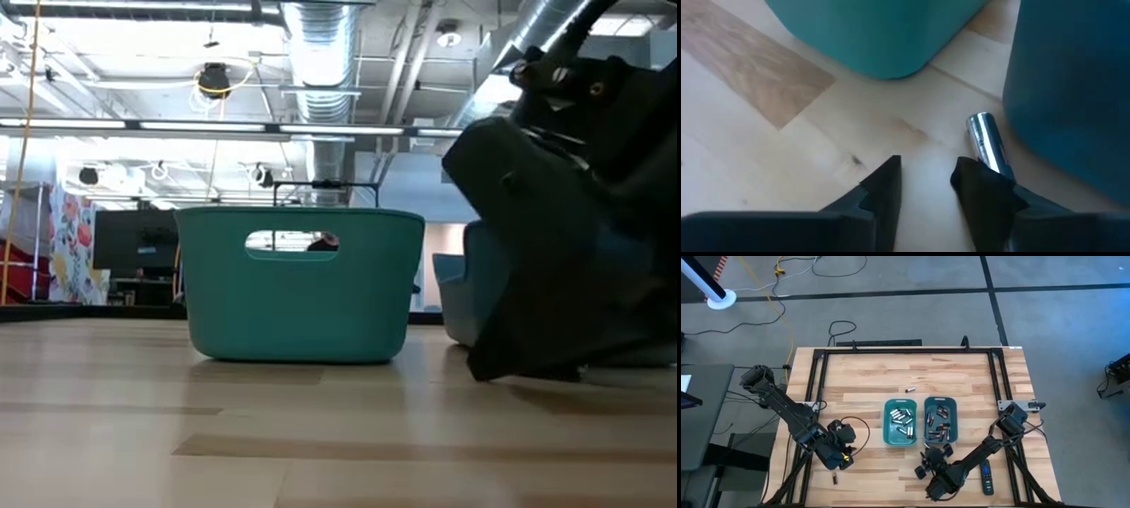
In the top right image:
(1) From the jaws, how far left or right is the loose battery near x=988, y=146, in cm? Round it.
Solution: 2 to the right
